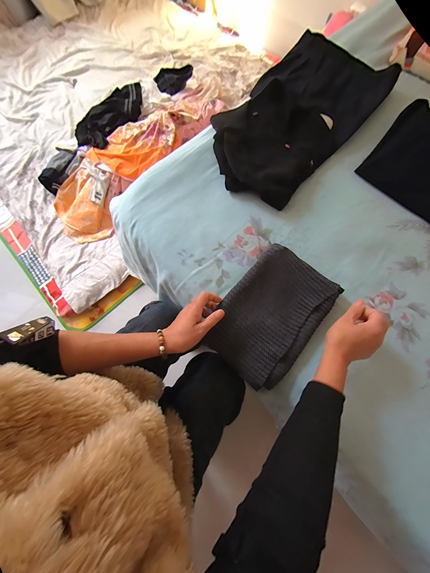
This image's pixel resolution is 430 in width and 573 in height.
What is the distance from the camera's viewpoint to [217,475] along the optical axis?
2.486 feet

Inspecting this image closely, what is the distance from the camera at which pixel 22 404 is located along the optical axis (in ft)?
0.587

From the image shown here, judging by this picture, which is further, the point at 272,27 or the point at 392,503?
the point at 272,27

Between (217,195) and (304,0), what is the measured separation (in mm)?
1519

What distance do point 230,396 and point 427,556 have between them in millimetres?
397

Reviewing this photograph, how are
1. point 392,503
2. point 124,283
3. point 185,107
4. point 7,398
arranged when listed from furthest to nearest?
point 185,107, point 124,283, point 392,503, point 7,398

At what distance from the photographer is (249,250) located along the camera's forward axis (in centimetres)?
50.1

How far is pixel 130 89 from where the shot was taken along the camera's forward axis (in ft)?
3.530

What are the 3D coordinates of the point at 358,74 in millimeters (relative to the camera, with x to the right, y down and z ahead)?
(395, -581, 598)

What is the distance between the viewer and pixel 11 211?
3.654 ft

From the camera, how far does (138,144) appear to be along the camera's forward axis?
945mm

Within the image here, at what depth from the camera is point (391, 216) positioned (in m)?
0.527

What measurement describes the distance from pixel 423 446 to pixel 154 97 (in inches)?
62.75

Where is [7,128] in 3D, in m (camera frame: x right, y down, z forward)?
(-1.208, -0.922, 1.267)

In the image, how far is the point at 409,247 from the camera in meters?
0.505

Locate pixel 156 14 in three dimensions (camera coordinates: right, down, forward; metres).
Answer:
(-0.392, -1.831, 1.464)

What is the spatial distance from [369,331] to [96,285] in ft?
3.222

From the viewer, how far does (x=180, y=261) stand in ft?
1.614

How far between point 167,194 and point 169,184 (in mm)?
29

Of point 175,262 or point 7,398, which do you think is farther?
point 175,262

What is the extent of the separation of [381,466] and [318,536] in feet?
0.714

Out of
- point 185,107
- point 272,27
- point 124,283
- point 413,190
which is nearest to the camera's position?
point 413,190
